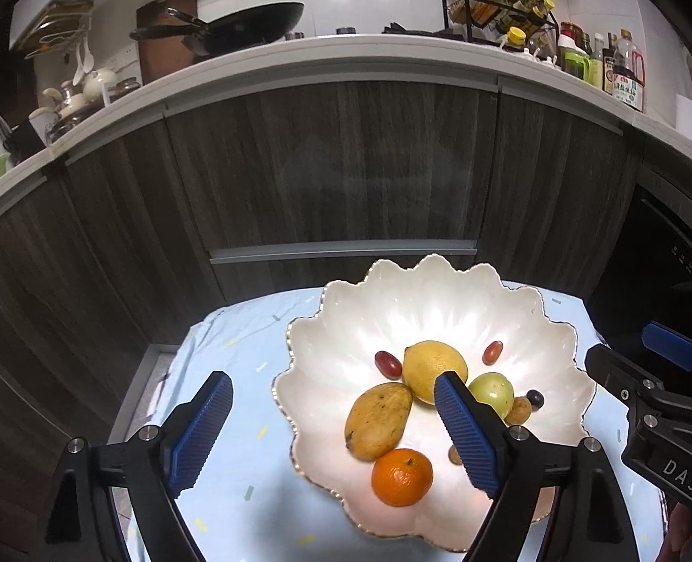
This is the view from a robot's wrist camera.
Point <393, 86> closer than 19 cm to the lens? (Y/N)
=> N
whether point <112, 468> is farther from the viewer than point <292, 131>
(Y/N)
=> N
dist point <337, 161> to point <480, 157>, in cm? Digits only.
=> 25.9
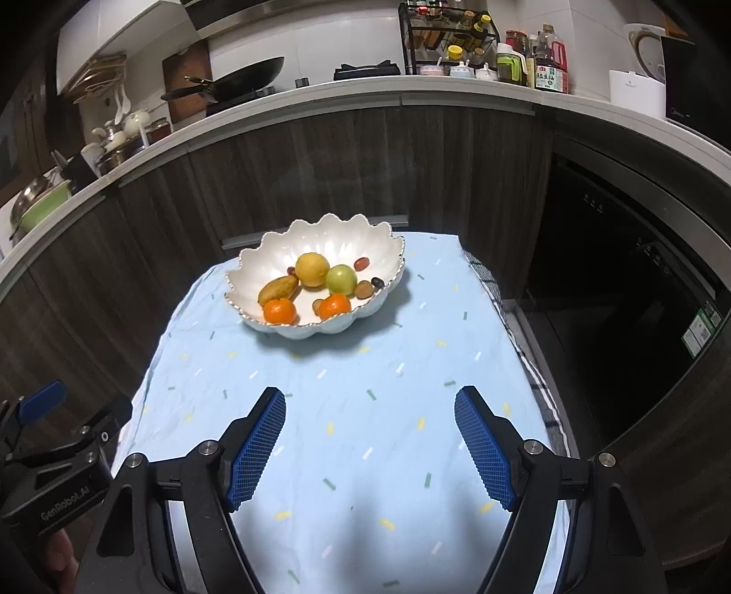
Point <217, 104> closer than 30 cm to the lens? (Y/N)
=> N
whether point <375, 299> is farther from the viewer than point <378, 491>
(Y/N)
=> Y
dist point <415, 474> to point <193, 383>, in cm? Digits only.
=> 31.8
